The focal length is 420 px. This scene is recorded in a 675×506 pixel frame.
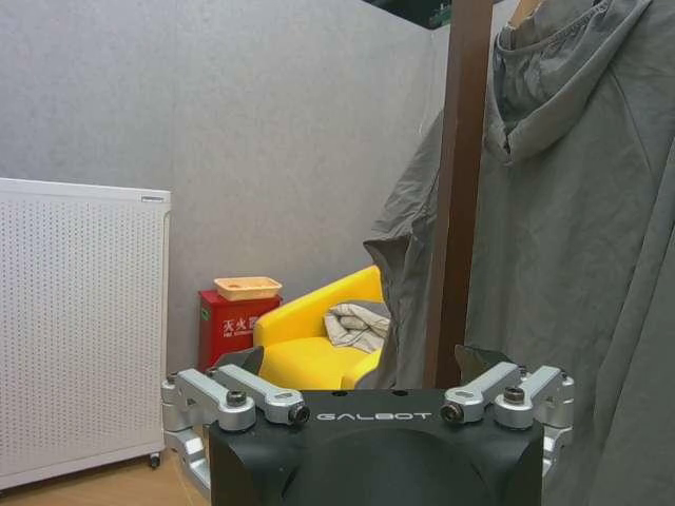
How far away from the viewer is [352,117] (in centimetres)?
233.1

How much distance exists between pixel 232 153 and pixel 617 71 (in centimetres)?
182.9

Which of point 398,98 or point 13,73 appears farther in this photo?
point 398,98

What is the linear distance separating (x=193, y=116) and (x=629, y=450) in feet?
6.393

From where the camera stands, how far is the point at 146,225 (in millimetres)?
1451

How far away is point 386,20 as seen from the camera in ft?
7.655

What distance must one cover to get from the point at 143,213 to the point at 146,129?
21.31 inches

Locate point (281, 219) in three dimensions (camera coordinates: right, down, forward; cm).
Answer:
(-30.7, -20.6, 218.0)

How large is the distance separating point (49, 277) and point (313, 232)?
4.175 ft

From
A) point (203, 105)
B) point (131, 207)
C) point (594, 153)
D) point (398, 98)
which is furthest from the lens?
point (398, 98)

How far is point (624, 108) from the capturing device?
0.364 meters

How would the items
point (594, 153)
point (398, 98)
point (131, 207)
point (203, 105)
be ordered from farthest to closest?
point (398, 98), point (203, 105), point (131, 207), point (594, 153)

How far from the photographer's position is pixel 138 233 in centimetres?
144.2

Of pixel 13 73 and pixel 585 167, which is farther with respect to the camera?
pixel 13 73

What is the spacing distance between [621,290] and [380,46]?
7.735 feet

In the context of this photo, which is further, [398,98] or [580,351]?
[398,98]

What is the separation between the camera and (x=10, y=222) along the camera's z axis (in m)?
1.242

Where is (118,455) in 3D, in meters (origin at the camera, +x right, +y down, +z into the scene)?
(-0.824, 0.734, 1.535)

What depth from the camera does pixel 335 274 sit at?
241.2cm

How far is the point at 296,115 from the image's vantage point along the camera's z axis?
214.4 centimetres

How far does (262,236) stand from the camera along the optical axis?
213.3 cm

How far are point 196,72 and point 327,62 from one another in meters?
0.702

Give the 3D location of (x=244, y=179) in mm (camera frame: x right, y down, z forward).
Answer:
(-469, -391, 2041)
